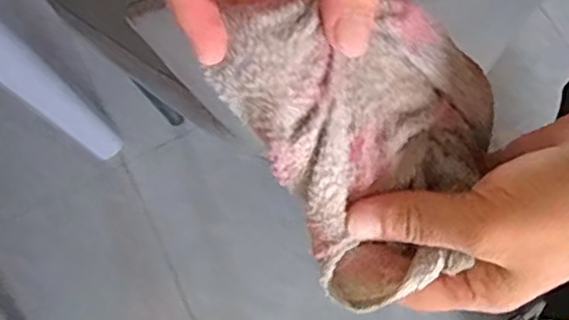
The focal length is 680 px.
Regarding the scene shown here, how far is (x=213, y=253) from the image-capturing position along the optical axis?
110.5cm

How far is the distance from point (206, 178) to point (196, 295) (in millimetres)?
201

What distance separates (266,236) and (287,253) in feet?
0.15

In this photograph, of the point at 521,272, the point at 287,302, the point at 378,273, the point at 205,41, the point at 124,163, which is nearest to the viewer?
the point at 205,41

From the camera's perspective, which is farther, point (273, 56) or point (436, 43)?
point (436, 43)

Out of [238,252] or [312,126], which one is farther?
[238,252]

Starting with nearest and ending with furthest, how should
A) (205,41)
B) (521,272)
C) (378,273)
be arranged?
(205,41), (521,272), (378,273)

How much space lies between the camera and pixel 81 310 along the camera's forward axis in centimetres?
116.5

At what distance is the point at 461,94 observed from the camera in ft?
0.91

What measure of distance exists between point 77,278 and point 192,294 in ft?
0.71

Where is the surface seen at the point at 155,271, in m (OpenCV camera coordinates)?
(-0.216, 0.190, 1.188)

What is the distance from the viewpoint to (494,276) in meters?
0.26

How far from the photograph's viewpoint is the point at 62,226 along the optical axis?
1208 mm

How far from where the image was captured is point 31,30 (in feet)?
4.29

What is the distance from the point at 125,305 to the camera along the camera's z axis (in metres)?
1.17

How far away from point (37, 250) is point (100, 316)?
0.510 feet

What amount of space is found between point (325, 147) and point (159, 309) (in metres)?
0.98

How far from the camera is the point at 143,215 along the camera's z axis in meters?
1.20

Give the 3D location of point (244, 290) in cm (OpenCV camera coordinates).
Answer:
(-6.1, 21.0, 110.5)

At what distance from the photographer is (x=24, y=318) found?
117.1 cm

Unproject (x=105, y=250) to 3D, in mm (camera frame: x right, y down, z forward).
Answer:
(-299, 152, 1193)

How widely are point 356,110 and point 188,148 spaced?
3.206 feet

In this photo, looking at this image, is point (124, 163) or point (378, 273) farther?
point (124, 163)
